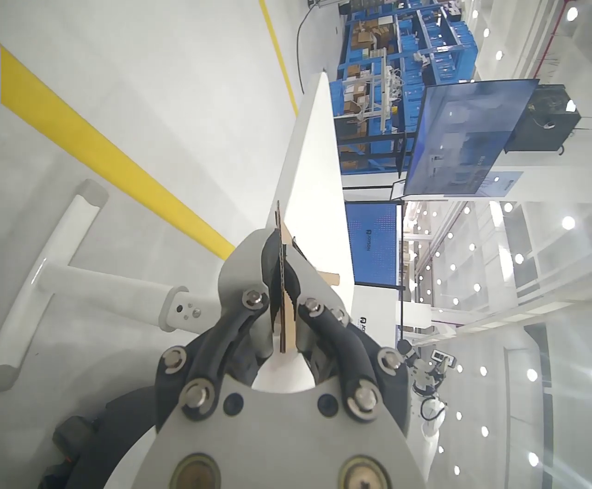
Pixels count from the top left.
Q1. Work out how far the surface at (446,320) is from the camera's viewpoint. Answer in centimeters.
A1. ~509.6 centimeters

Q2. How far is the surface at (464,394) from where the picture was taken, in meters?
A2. ~5.009 meters

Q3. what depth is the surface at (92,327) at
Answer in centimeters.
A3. ~55.1 centimeters

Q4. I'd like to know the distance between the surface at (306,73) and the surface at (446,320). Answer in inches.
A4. ~229.4 inches

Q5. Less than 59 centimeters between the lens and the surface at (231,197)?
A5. no

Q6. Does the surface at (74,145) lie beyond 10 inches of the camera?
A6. yes

